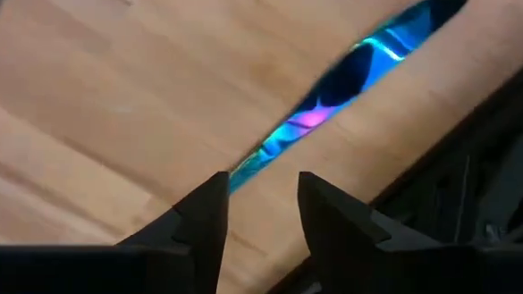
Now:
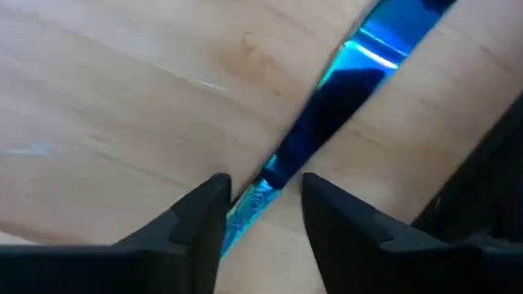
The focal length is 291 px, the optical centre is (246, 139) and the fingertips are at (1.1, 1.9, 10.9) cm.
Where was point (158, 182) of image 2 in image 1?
[191, 139]
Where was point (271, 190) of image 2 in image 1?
[267, 160]
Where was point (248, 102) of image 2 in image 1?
[259, 94]
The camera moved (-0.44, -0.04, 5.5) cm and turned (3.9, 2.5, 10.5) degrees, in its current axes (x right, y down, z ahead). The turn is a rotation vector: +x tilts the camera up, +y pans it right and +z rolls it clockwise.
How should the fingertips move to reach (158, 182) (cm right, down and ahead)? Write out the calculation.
Same point in image 1: (191, 139)
Lens distortion: small
Corrected for the turn = (191, 139) rotated by (-3.9, -2.5, -10.5) degrees = (180, 170)
Shift in x = 180 - 158 = 22 px
Pixels from centre = 180 - 246 = -66 px
Depth = (focal length * move right - pixels from centre * move ahead) / shift = (291 * (-0.44) - (-66) * 5.5) / 22 = (-128.04 - (-363)) / 22 = 234.96 / 22 = 10.7 cm
Right of the camera = (x - centre x) * depth / focal length = (158 - 246) * 10.7 / 291 = -3.2 cm
Down from the camera = (y - centre y) * depth / focal length = (182 - 139) * 10.7 / 291 = 1.6 cm
From the fingertips = (right, down, depth) - fingertips = (-3.2, 1.6, 10.7) - (1.1, 1.9, 10.9) = (-4.3, -0.3, -0.2) cm
Between the fingers? maybe
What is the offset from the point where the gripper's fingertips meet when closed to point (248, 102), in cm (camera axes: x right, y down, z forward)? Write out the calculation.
Same point in image 1: (259, 94)
Lens distortion: small
Corrected for the turn = (259, 94) rotated by (-3.9, -2.5, -10.5) degrees = (240, 114)
Shift in y = 114 - 102 = 12 px
Pixels from centre = 114 - 139 = -25 px
Depth = (focal length * move down - pixels from centre * move ahead) / shift = (291 * (-0.04) - (-25) * 5.5) / 12 = (-11.64 - (-137.5)) / 12 = 125.86 / 12 = 10.5 cm
Right of the camera = (x - centre x) * depth / focal length = (248 - 246) * 10.5 / 291 = 0.1 cm
Down from the camera = (y - centre y) * depth / focal length = (102 - 139) * 10.5 / 291 = -1.3 cm
From the fingertips = (right, down, depth) - fingertips = (0.1, -1.3, 10.5) - (1.1, 1.9, 10.9) = (-1.0, -3.2, -0.4) cm
Between the fingers? no
